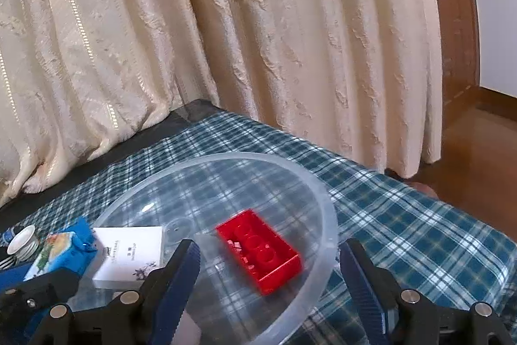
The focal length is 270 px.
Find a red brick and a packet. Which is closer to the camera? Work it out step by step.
Red brick: at (259, 255), depth ~ 16.8 cm
Packet: at (62, 250), depth ~ 12.1 cm
Comparison: 12.1 < 16.8
Closer: packet
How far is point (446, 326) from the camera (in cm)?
5.9
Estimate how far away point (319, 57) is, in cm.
76.7
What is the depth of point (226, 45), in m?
0.547
